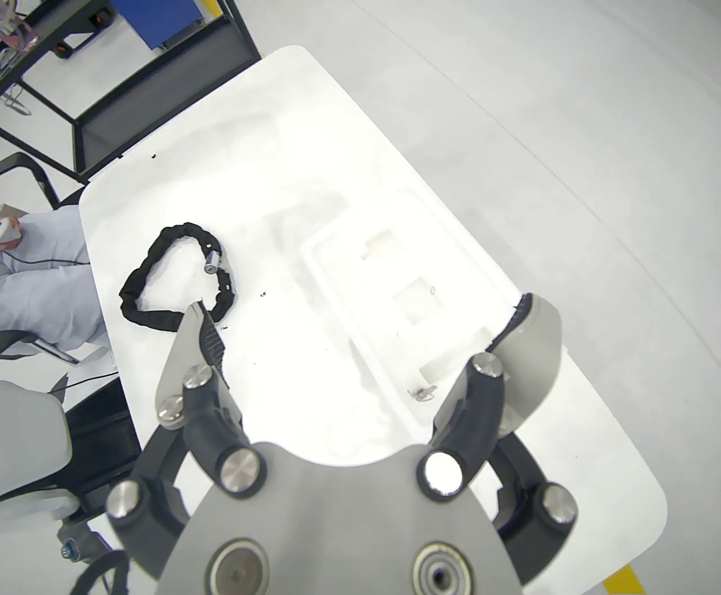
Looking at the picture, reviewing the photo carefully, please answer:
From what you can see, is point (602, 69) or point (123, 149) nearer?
point (123, 149)

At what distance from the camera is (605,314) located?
0.84 metres

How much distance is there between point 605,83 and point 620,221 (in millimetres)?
668

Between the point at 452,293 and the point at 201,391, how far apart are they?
0.31 m

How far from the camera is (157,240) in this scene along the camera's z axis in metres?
0.46

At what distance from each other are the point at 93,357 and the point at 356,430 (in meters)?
0.88

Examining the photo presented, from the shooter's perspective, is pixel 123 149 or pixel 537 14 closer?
pixel 123 149

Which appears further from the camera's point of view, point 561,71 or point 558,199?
point 561,71

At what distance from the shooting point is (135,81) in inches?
38.37

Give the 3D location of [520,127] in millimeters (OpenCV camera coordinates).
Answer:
(685, -658, 1059)

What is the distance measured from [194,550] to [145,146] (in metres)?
0.75

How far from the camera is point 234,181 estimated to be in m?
0.49

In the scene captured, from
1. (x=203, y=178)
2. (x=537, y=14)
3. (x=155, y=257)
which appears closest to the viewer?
(x=155, y=257)

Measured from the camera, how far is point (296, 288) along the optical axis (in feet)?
1.37

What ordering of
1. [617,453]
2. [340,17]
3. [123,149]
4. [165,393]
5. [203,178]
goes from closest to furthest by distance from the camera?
1. [165,393]
2. [617,453]
3. [203,178]
4. [123,149]
5. [340,17]

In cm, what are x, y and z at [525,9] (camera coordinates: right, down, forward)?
(86.7, -139.5, 120.5)

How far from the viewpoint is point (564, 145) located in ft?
3.30

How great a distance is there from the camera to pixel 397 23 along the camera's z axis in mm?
1306

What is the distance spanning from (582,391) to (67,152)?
107.49 inches

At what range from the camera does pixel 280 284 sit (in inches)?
16.74

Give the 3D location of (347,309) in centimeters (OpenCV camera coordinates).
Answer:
(-0.8, 2.9, 35.7)

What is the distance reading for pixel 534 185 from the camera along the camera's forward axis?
3.256 feet

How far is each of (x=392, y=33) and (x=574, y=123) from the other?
97.6 cm
